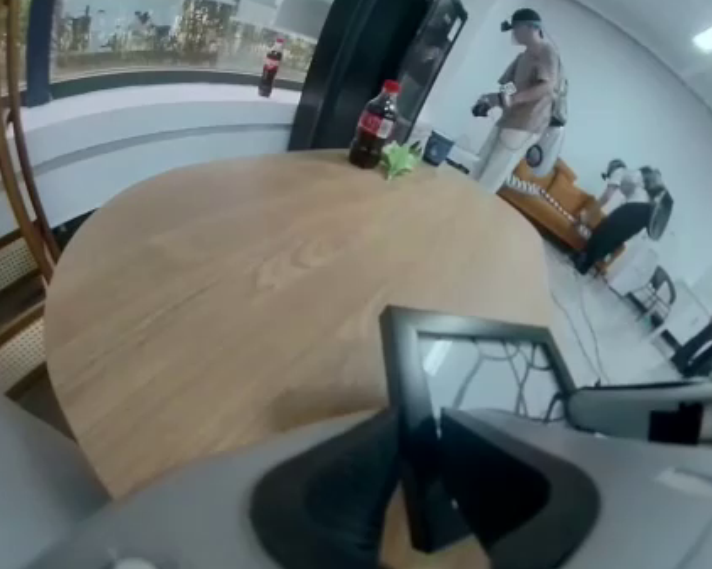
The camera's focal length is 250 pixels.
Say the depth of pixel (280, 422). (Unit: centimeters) Looks like 13.2 cm.
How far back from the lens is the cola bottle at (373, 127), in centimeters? Maybe 38.5 cm.
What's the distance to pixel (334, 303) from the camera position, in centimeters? 20.5 cm, roughly.
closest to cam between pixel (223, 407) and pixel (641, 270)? That's pixel (223, 407).
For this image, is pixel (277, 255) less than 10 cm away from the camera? No
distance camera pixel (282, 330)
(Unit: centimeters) That's 17.4 cm.
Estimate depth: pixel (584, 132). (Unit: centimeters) 185.8 cm, roughly.
